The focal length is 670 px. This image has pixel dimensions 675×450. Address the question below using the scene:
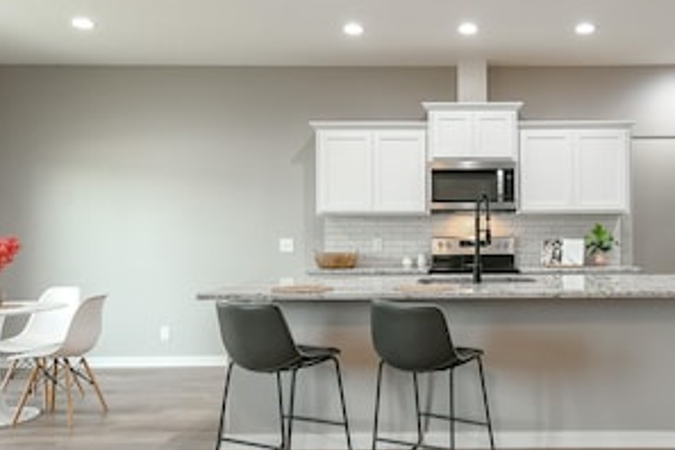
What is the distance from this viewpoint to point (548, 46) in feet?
17.2

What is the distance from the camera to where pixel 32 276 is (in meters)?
6.71

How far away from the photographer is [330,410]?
374 centimetres

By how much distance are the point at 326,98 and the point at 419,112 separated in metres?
0.86

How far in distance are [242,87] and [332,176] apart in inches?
50.1

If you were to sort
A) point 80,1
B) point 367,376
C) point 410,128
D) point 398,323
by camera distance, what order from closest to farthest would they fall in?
point 398,323 → point 367,376 → point 80,1 → point 410,128

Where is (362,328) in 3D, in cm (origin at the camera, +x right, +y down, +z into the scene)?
(16, 57, 371)

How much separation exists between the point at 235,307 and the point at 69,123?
4.09m

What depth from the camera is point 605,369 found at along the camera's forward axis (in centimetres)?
341

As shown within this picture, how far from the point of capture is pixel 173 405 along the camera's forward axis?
16.2ft

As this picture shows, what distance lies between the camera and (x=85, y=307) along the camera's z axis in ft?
15.4

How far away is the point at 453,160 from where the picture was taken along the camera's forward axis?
559 cm

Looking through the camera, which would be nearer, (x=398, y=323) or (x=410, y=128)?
(x=398, y=323)

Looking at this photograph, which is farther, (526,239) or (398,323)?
(526,239)

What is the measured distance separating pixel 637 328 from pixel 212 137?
4310 mm

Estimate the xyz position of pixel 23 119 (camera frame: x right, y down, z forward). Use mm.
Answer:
(-2738, -951, 6766)

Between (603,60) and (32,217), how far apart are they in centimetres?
534

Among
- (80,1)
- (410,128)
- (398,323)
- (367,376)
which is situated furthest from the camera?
(410,128)

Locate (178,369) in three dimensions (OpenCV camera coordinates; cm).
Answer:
(-133, 128, 627)

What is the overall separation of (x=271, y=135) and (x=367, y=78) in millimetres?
1015

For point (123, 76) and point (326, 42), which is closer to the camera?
point (326, 42)

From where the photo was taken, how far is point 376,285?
3.81m

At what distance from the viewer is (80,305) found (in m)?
4.66
